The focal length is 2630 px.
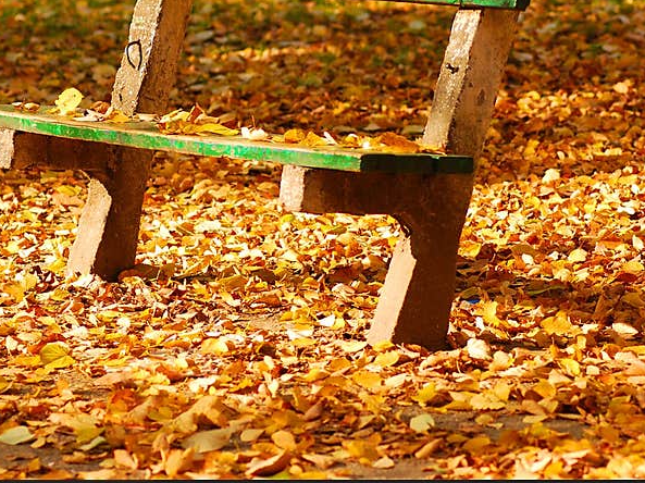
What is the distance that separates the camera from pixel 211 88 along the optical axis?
1478cm

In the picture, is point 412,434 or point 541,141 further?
point 541,141

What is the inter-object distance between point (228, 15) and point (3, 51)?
1.63 m

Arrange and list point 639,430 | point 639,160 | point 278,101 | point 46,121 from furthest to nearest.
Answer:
1. point 278,101
2. point 639,160
3. point 46,121
4. point 639,430

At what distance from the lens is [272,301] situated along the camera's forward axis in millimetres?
8894

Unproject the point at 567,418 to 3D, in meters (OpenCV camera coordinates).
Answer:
(0.63, 0.45, 6.76)

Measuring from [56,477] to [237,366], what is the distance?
144 centimetres

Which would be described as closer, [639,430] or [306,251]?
[639,430]

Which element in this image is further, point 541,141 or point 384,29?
point 384,29

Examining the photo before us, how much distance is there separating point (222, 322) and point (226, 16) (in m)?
8.85

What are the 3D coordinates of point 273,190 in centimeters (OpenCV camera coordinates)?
(-22, -23, 1179)

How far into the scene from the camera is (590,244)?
9.71m

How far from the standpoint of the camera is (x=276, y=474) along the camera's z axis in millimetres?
6107

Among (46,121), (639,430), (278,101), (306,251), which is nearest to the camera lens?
(639,430)

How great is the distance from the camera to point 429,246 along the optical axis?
7.65m

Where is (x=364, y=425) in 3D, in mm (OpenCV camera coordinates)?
(108, 468, 6684)

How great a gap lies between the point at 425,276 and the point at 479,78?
2.08 ft

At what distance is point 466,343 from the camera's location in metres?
8.02

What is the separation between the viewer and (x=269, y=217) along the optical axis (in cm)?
1095

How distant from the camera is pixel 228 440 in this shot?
21.2 ft

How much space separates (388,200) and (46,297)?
83.9 inches

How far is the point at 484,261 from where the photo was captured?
9.62 m

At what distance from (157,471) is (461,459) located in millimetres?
716
